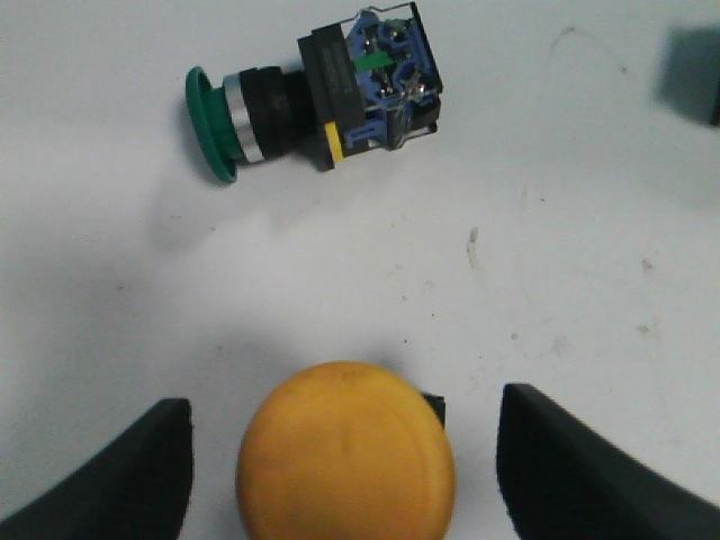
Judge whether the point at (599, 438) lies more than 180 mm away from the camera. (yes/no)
no
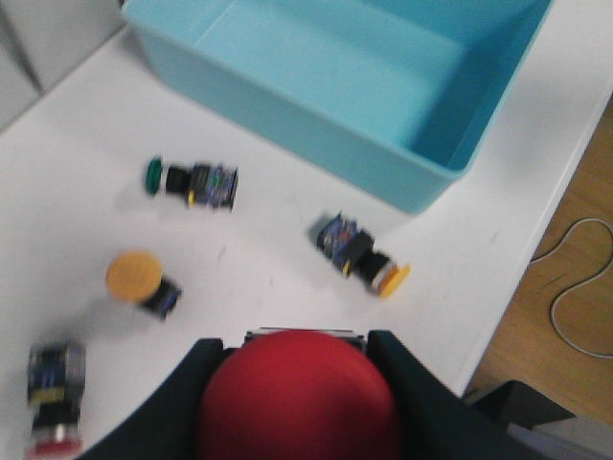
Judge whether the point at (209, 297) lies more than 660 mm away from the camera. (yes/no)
no
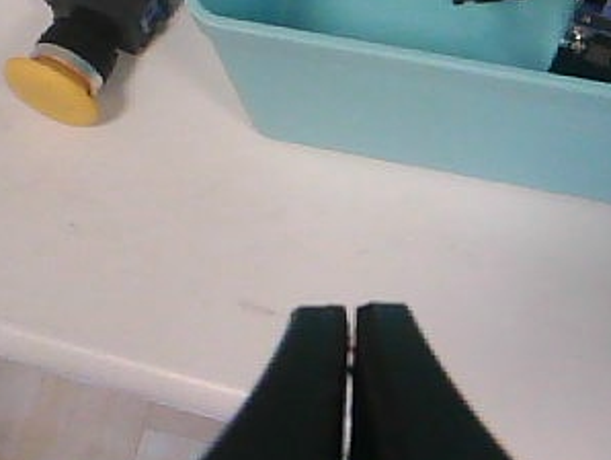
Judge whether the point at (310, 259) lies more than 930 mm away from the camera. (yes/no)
no
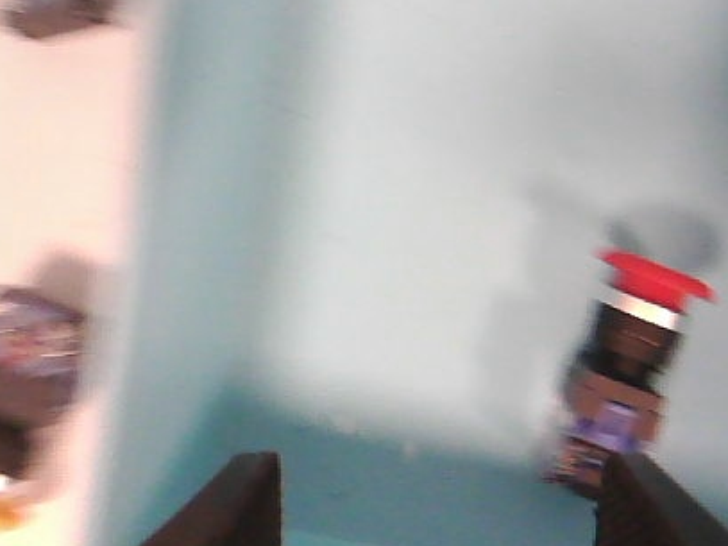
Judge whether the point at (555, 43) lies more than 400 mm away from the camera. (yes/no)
no
